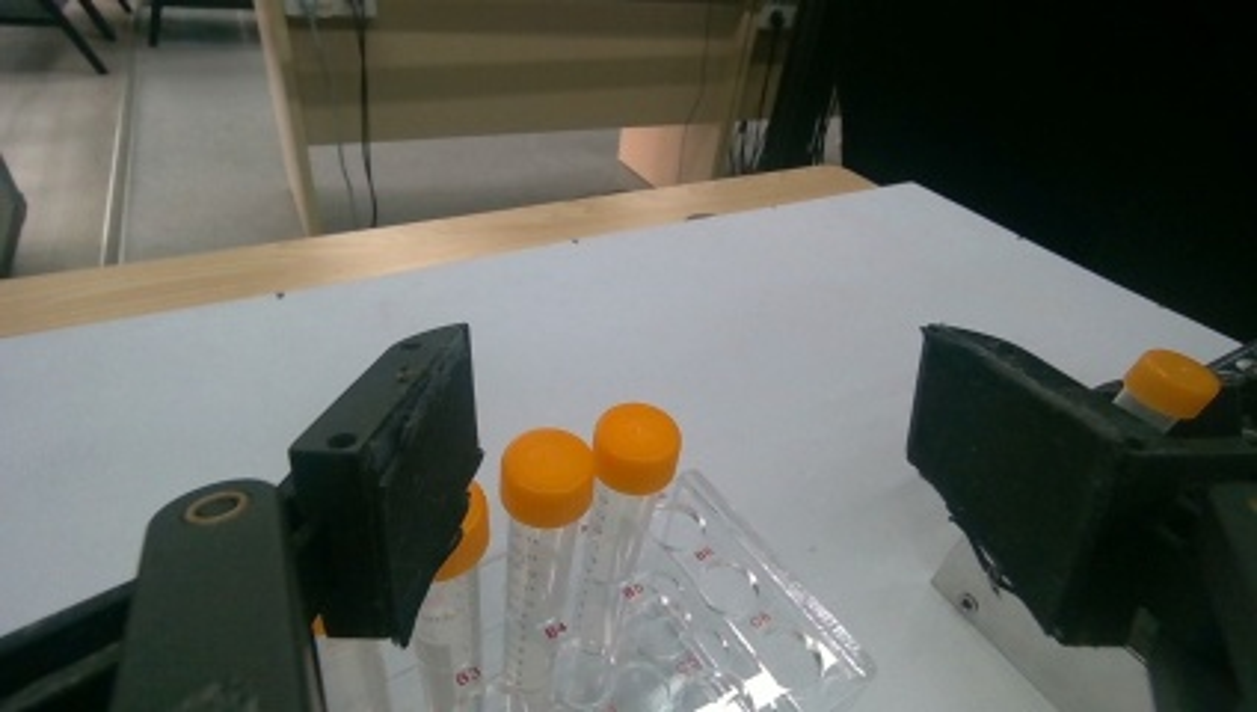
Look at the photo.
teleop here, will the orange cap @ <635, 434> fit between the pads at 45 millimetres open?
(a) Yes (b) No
a
